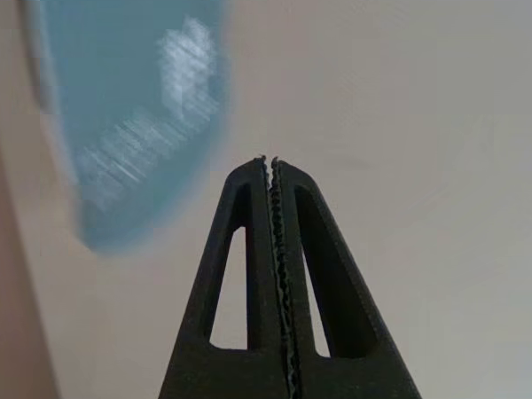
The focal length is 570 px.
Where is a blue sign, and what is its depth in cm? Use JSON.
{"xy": [130, 65], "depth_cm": 23.3}
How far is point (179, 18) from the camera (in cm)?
21.6
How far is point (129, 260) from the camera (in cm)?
31.4
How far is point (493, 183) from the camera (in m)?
0.244
